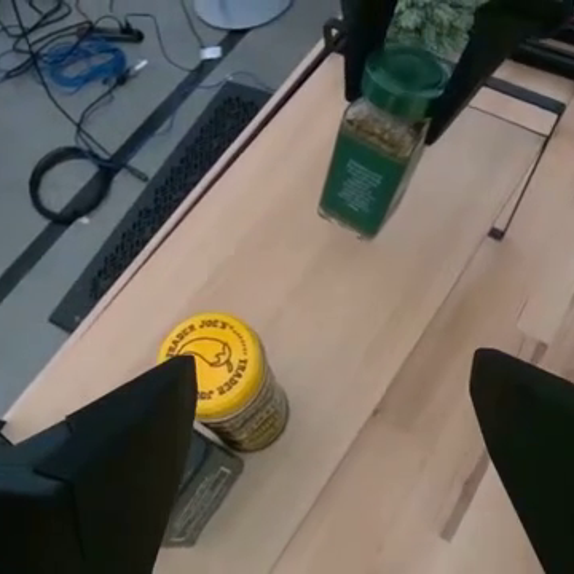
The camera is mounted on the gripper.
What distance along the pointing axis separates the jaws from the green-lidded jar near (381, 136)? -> 0.176m.
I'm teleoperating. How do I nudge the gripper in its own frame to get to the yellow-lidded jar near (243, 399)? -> Left 0.030m, down 0.067m and forward 0.101m.
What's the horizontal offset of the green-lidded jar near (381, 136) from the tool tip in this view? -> Right 0.037m.
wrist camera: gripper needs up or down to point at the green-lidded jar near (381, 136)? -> Up.
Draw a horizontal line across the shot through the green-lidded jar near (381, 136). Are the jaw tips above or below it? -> Below.
